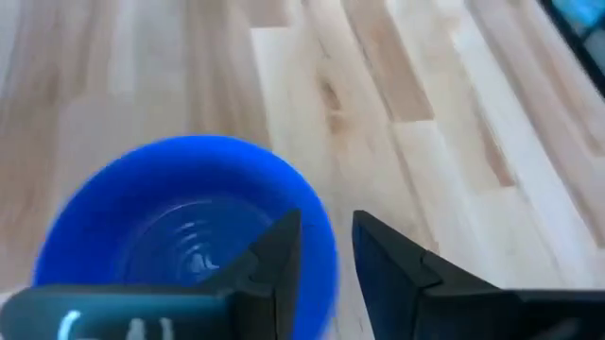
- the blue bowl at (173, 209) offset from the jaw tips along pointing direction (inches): 1.2
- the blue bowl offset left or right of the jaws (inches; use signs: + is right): -2.8
